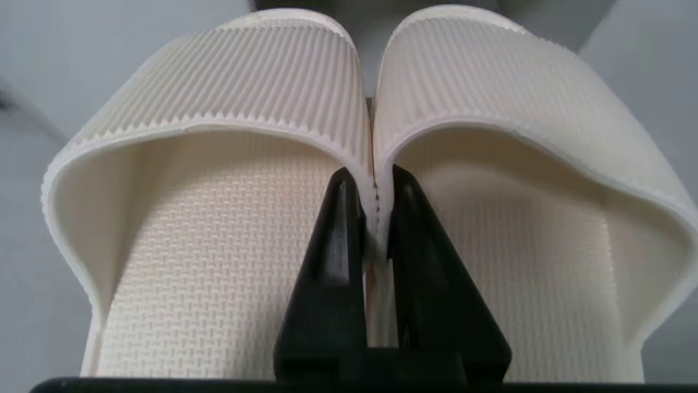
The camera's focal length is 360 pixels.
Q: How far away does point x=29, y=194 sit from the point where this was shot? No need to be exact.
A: 35 cm from the camera.
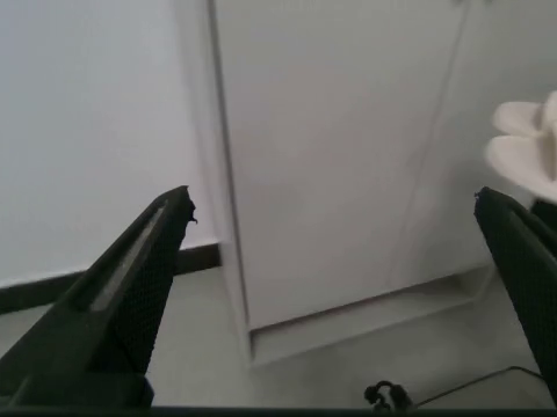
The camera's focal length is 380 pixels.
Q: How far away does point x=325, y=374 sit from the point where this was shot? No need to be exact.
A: 63 cm from the camera.
